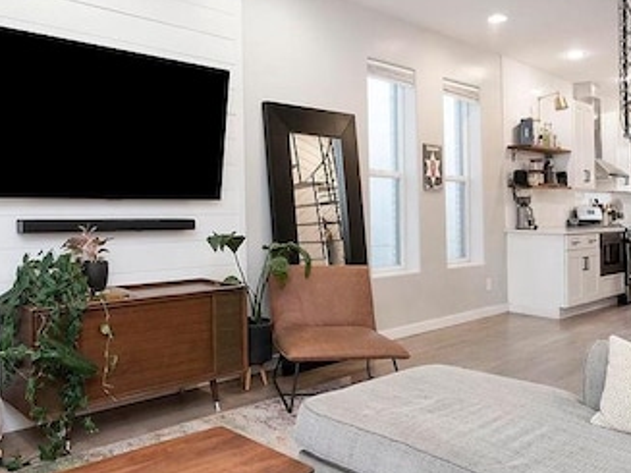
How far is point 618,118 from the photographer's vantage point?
8.44m

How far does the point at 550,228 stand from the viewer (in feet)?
22.9

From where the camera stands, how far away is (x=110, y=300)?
119 inches

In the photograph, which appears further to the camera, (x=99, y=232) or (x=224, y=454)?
(x=99, y=232)

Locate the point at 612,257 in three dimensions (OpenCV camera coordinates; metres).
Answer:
(3.52, 0.26, 7.21)

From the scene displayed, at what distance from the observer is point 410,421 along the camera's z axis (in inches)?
76.2

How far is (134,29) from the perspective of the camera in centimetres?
361

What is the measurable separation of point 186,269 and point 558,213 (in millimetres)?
5294

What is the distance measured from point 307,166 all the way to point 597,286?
13.4ft

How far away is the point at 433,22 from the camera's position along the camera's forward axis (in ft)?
18.1

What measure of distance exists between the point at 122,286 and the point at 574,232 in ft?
15.9

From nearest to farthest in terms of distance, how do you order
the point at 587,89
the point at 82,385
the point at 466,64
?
the point at 82,385, the point at 466,64, the point at 587,89

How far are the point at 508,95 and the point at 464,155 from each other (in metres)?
0.97

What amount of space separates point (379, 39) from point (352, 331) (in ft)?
8.80

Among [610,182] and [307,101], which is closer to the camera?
[307,101]

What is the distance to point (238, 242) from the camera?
12.3 ft

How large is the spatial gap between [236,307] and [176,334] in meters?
0.43

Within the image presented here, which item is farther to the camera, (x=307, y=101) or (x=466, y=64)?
(x=466, y=64)

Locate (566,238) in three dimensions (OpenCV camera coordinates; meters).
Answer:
(2.62, 0.03, 6.34)

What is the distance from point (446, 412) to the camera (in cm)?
201

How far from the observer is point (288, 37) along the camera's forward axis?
177 inches

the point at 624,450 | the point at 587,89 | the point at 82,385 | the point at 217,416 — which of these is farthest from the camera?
the point at 587,89

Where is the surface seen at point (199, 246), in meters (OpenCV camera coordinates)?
(-0.76, 0.07, 3.92)
